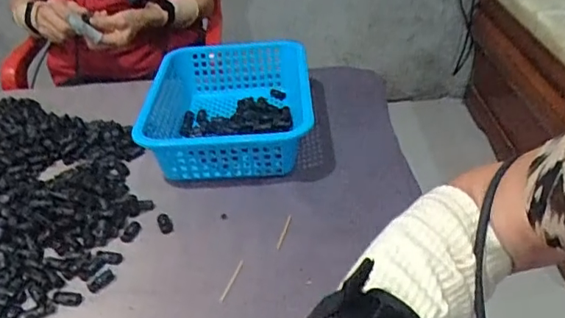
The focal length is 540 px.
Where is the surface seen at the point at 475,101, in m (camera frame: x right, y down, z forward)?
(0.656, -0.196, 1.848)

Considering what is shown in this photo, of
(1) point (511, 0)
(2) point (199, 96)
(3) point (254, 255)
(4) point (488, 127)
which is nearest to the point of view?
(3) point (254, 255)

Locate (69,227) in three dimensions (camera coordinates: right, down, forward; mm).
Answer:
(-241, 77, 616)

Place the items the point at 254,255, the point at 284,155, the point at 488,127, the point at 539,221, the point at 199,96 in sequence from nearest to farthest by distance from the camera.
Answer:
the point at 539,221, the point at 254,255, the point at 284,155, the point at 199,96, the point at 488,127

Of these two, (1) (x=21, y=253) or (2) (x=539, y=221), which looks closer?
(2) (x=539, y=221)

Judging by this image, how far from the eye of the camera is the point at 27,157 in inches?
29.35

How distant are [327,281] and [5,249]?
0.354 m

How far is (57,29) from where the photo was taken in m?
0.967

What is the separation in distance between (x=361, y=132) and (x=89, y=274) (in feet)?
1.254

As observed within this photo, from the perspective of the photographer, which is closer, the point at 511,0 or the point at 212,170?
the point at 212,170

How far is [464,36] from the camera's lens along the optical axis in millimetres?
1874

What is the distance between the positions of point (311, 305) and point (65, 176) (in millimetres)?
372

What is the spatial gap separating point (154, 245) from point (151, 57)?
0.559 metres

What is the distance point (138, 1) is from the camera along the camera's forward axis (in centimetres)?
111.5

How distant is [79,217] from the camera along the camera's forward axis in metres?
0.626

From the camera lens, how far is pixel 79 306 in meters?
0.537

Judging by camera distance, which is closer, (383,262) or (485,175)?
(383,262)

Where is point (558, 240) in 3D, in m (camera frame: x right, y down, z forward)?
(0.136, 0.040, 0.268)

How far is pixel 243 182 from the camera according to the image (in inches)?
27.44

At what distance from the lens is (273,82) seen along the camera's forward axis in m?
0.885

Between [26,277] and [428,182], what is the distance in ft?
5.811

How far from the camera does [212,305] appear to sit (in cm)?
52.5

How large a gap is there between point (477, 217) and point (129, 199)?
1.488ft
